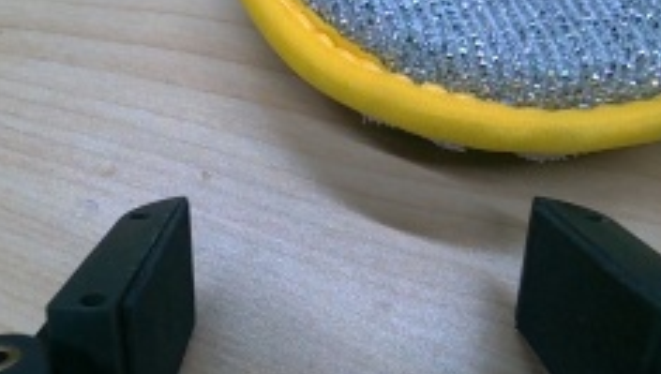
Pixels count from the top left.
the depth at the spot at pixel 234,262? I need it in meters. 0.113 m
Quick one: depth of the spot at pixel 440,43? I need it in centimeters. 10.3 cm
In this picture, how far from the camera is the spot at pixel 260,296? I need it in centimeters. 11.0 cm
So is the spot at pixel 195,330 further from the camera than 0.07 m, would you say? yes
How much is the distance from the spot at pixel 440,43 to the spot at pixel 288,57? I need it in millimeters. 28 mm
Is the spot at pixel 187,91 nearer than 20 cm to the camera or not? yes
